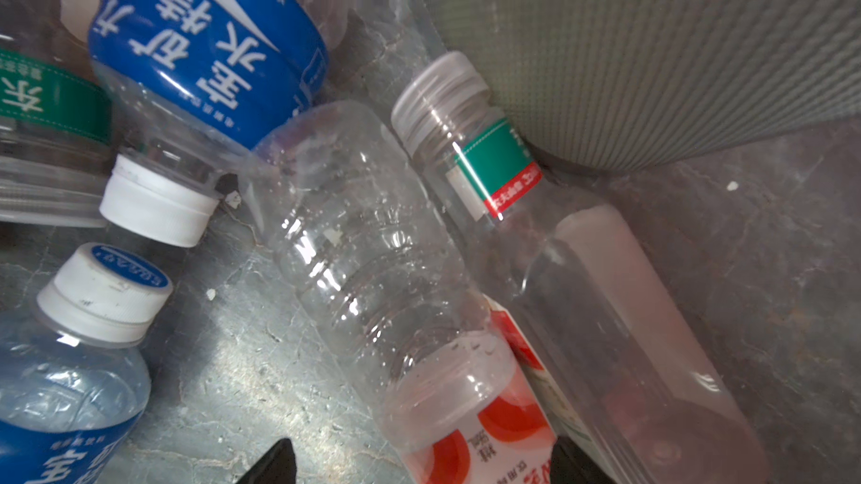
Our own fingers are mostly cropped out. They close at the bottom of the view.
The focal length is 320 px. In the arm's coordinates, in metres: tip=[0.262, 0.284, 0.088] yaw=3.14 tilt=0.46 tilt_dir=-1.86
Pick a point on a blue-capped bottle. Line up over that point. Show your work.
Blue-capped bottle: at (59, 376)
Spot straight below the gripper: (408, 430)
Gap right in the image ≈ -0.112 m
Gap up in the image ≈ 0.021 m
Image right, in the arm's axes = (cos(yaw), sin(yaw)) = (cos(3.14), sin(3.14)) = (-1.000, 0.002)
Image up, in the arm's axes = (-sin(yaw), cos(yaw)) = (-0.002, -1.000)
Move = gap right * image right + gap up * image up = -0.112 * (-1.000, 0.002) + 0.021 * (-0.002, -1.000) = (0.112, -0.021) m
Target = tip + move = (0.262, 0.284) + (0.112, -0.021) = (0.374, 0.263) m
Distance to move = sqrt(0.112^2 + (-0.021)^2) = 0.114 m
Lined up to begin with (within 0.02 m)? 0.114 >= 0.02, so no
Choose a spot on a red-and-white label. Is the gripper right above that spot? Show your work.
Red-and-white label: at (482, 472)
Spot straight below the gripper: (408, 430)
Gap right in the image ≈ 0.026 m
Gap up in the image ≈ -0.015 m
Image right, in the arm's axes = (cos(yaw), sin(yaw)) = (cos(3.14), sin(3.14)) = (-1.000, 0.002)
Image up, in the arm's axes = (-sin(yaw), cos(yaw)) = (-0.002, -1.000)
Move = gap right * image right + gap up * image up = 0.026 * (-1.000, 0.002) + (-0.015) * (-0.002, -1.000) = (-0.026, 0.015) m
Target = tip + move = (0.262, 0.284) + (-0.026, 0.015) = (0.236, 0.299) m
Distance to move = sqrt((-0.026)^2 + 0.015^2) = 0.030 m
Lined up (within 0.02 m)? 0.030 >= 0.02, so no
